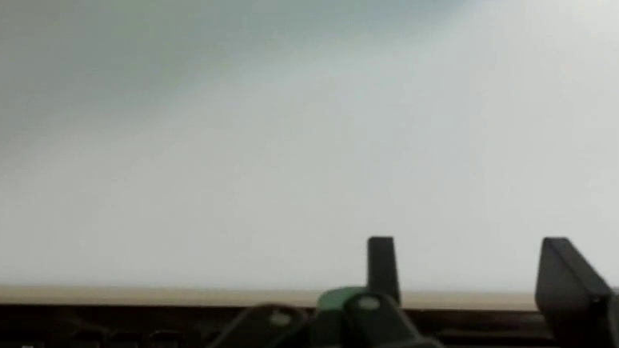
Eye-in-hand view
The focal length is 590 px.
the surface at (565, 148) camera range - 0.28 metres
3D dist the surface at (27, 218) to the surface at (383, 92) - 0.19 metres
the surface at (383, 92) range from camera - 0.29 metres
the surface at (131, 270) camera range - 0.31 metres
